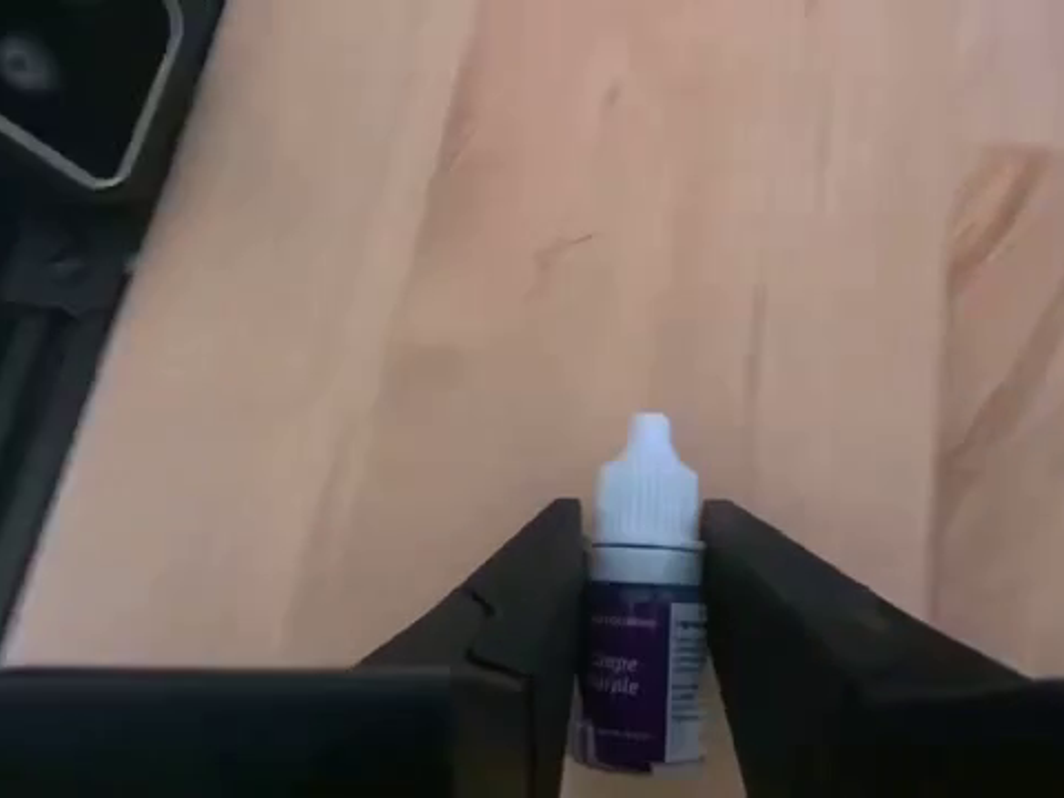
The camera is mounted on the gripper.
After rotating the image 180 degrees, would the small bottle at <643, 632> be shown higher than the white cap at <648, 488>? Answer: Yes.
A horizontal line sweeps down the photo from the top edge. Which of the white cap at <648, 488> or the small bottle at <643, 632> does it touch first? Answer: The white cap.
